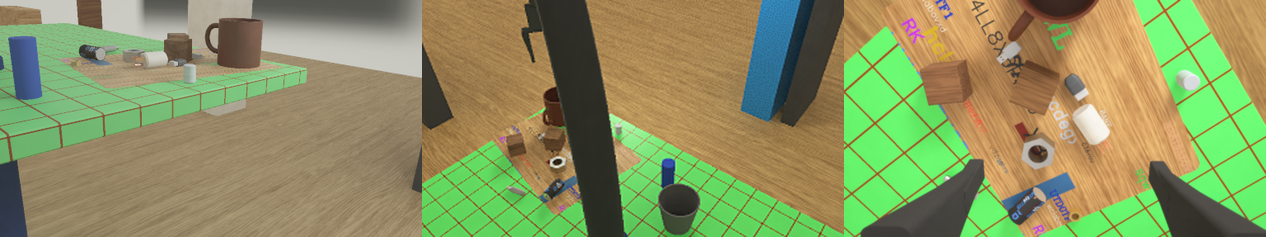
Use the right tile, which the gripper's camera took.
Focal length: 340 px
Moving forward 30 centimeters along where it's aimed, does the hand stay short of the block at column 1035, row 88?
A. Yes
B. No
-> B
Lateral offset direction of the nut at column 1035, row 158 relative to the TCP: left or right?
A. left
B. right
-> A
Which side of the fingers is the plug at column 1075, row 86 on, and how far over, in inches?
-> 0.4 inches right
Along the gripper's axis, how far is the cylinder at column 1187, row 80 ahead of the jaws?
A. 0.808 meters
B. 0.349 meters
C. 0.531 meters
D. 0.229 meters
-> D
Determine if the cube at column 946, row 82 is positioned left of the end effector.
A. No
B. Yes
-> B
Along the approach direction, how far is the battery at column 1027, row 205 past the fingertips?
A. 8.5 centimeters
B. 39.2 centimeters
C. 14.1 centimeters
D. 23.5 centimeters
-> D
